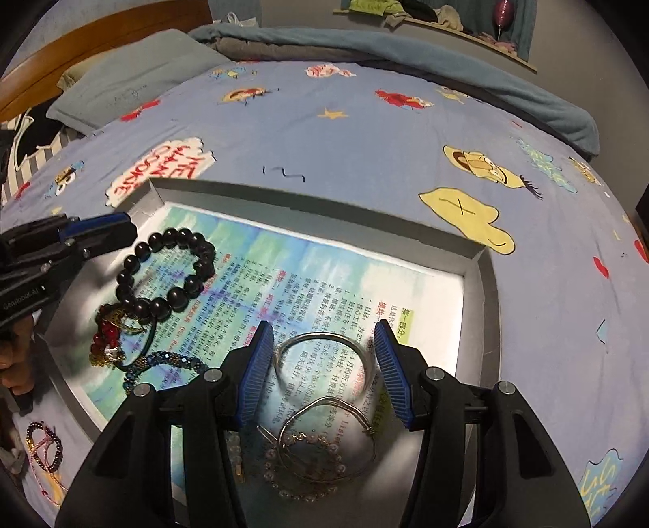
The point at (401,316) has a depth from the camera of 142 mm.
A straight line from the point at (444,78) to the point at (279,277) would be 906 mm long.
Relative to the point at (196,397), the point at (444,78) is further back by 534 mm.
The vector from the point at (298,130) to the point at (522,321) has a length of 335 mm.
The distance between the lens and the point at (522,321) is 134 mm.
With the point at (279,277) set to zero depth, the point at (298,130) sits at 146 mm.
In camera coordinates, the point at (196,167) has a depth of 250 mm.
